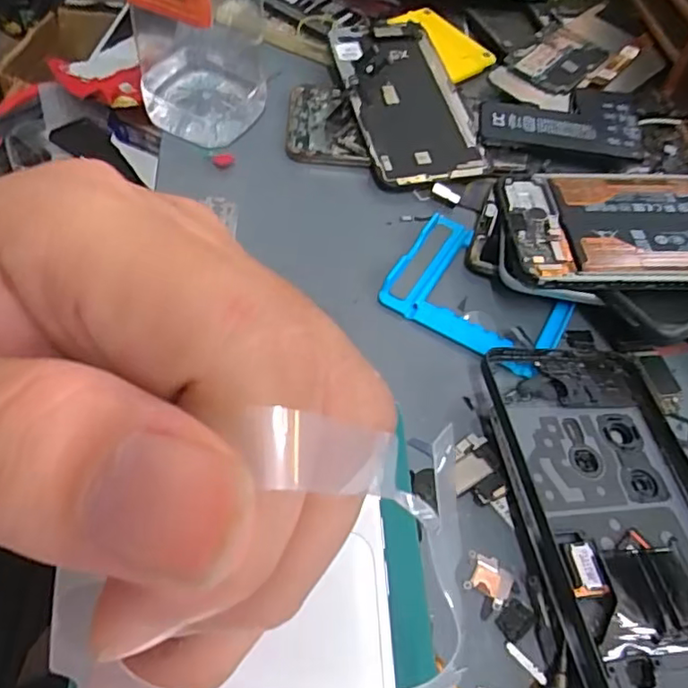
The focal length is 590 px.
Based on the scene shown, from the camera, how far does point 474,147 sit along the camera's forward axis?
338 mm

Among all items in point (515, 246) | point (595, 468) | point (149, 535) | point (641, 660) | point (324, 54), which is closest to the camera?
point (149, 535)

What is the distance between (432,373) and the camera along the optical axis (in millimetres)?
264

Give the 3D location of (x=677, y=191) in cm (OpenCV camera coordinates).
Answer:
(16.3, -7.5, 29.1)

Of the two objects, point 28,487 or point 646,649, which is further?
point 646,649

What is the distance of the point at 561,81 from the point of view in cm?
37.0

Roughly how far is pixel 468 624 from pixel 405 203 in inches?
8.26

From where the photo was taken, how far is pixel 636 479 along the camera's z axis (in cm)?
23.8

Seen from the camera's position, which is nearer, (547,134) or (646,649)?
(646,649)

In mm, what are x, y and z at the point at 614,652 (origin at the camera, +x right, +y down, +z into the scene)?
(85, 97, 187)

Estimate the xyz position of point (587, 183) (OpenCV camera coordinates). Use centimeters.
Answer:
(12.0, -7.9, 29.3)

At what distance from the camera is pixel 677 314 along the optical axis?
0.260m

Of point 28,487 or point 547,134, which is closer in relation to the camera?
point 28,487

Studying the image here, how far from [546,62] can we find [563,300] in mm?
183

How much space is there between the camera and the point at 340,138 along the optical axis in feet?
1.130

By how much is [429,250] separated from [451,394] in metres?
0.081

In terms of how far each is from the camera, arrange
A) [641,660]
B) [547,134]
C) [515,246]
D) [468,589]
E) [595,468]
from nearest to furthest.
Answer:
1. [641,660]
2. [468,589]
3. [595,468]
4. [515,246]
5. [547,134]

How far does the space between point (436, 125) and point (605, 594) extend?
0.845ft

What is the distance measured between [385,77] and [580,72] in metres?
0.127

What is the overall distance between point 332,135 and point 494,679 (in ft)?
0.934

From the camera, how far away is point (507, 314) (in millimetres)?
284

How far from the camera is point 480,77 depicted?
0.391 m

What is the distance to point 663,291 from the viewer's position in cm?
26.1
